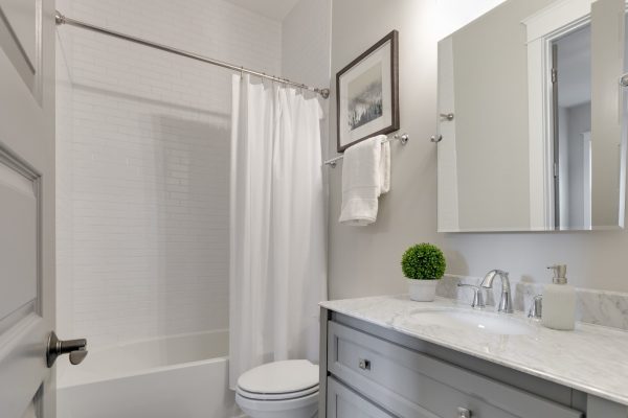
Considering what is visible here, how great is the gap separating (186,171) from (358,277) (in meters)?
1.52

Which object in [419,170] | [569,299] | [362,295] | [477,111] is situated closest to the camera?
[569,299]

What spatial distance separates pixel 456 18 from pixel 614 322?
3.88ft

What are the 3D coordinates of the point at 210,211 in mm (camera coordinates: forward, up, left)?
(2643, -20, 794)

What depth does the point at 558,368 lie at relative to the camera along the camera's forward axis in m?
0.64

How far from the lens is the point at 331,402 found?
3.88ft

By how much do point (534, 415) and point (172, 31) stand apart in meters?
2.90

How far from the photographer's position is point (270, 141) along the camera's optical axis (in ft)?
6.47

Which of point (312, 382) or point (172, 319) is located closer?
point (312, 382)

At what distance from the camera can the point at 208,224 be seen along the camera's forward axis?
263 centimetres

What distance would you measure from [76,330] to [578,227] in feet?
8.60

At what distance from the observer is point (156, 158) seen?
245 centimetres

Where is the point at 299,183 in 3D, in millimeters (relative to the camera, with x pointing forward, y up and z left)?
(2045, 153, 84)

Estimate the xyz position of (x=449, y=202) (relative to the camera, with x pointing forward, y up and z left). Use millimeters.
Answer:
(1343, 27, -530)

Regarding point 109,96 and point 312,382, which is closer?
point 312,382

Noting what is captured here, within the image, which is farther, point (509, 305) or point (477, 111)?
point (477, 111)

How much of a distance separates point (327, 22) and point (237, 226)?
1.45 metres

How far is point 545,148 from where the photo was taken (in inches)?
41.7

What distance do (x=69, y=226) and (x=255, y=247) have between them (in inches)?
45.4

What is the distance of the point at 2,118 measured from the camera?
1.18 feet

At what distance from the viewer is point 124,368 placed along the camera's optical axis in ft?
7.21

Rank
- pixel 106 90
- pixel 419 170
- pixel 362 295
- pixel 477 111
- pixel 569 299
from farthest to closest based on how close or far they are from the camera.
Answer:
pixel 106 90, pixel 362 295, pixel 419 170, pixel 477 111, pixel 569 299

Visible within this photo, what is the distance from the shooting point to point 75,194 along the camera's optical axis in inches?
86.0
